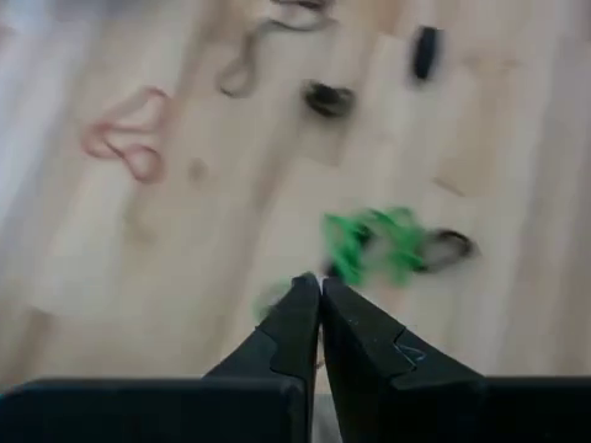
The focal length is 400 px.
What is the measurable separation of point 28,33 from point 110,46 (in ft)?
0.28

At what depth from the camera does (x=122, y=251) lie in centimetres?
35.1

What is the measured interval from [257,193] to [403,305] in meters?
0.17

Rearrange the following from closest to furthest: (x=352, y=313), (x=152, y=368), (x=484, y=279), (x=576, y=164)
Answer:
(x=352, y=313) < (x=152, y=368) < (x=484, y=279) < (x=576, y=164)

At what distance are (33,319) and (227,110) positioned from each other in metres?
0.26

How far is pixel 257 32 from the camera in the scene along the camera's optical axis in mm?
406

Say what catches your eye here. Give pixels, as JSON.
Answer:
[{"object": "red band", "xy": [129, 129]}]

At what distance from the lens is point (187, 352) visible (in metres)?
0.34

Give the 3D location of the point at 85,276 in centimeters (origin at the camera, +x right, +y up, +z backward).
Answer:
(-18.6, -4.8, -34.5)

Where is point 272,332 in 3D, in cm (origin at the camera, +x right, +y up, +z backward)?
(-0.4, -2.0, -7.2)

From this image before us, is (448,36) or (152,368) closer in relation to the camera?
(152,368)

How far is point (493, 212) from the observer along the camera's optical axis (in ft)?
1.24

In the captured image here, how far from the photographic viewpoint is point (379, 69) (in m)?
0.40

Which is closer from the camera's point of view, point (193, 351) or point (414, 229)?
point (193, 351)

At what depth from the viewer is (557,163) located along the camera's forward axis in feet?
1.28

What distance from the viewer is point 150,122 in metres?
0.38

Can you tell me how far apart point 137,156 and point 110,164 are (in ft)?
0.09

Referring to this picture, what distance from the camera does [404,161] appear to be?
0.38m
